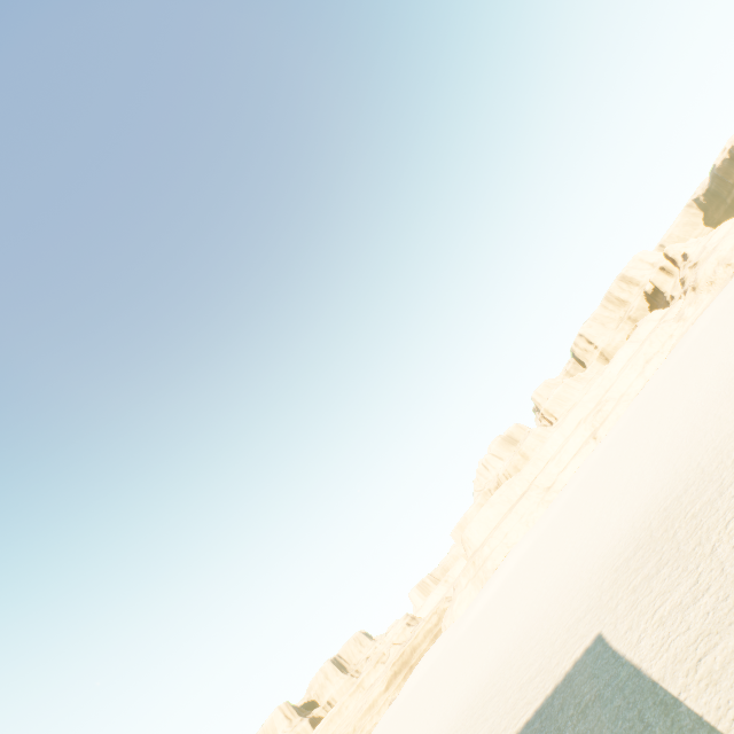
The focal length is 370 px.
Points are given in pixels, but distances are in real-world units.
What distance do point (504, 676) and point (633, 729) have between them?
626 inches

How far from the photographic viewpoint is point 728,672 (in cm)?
772

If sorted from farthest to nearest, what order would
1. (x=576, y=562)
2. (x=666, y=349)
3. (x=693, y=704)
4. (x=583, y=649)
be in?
(x=666, y=349) → (x=576, y=562) → (x=583, y=649) → (x=693, y=704)

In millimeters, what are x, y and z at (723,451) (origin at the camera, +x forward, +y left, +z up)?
(16250, -15768, -3732)

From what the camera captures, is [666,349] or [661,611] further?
[666,349]

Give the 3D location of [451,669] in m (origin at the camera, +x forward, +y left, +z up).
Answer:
(41.56, -9.55, -34.22)

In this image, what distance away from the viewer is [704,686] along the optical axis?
8031mm

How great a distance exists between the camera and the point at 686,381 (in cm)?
3716

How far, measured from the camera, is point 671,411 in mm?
33156

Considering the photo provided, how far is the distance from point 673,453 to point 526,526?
5695 centimetres

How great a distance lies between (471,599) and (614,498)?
57.3 metres

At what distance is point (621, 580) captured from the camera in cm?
1622

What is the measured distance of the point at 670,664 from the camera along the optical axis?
9.52 m

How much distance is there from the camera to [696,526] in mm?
13492

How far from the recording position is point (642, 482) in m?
24.7

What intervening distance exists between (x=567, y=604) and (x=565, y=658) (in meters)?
5.80

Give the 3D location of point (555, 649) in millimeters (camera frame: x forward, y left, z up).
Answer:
(17375, -8932, -13384)

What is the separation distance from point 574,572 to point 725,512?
571 inches

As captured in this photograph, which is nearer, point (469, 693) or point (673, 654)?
point (673, 654)

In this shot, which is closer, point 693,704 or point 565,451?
point 693,704

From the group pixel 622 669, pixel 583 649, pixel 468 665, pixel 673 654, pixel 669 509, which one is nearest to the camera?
pixel 673 654

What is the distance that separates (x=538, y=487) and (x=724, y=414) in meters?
65.0

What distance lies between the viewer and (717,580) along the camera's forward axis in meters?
10.2
